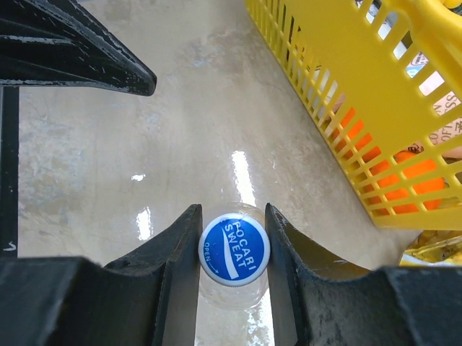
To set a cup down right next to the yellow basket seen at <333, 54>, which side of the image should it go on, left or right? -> right
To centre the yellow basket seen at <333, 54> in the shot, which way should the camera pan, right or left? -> right
